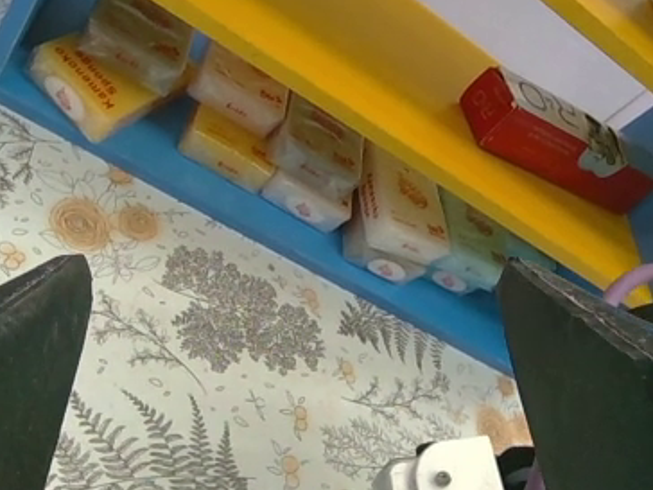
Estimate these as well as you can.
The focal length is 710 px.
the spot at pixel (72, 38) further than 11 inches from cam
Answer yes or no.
yes
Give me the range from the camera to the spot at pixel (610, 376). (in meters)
It's roughly 0.101 meters from the lens.
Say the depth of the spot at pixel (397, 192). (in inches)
21.7 inches, roughly.
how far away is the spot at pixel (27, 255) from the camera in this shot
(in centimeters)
Close to 40.3 centimeters.
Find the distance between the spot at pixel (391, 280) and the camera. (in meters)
It's roughly 0.578 meters from the lens.
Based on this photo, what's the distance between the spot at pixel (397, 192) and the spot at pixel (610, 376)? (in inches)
Just about 17.9 inches.
